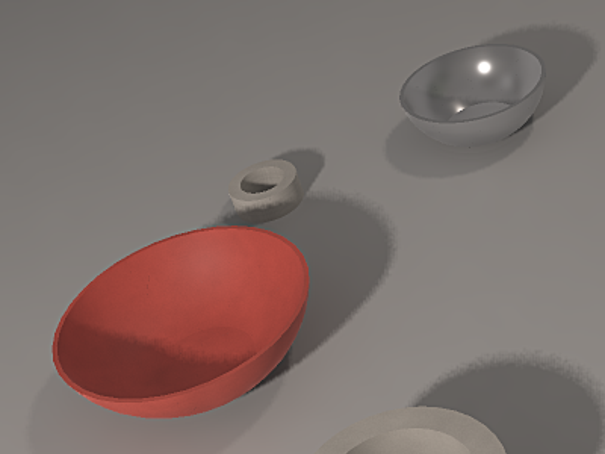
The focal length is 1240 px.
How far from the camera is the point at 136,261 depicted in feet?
2.593

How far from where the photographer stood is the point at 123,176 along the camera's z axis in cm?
97.5

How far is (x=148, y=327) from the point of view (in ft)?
2.574

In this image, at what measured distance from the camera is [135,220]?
91.7 cm

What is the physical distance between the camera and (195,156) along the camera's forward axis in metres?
0.969

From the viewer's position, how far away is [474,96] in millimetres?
909

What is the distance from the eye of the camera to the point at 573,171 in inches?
31.92

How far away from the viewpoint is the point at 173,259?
795mm
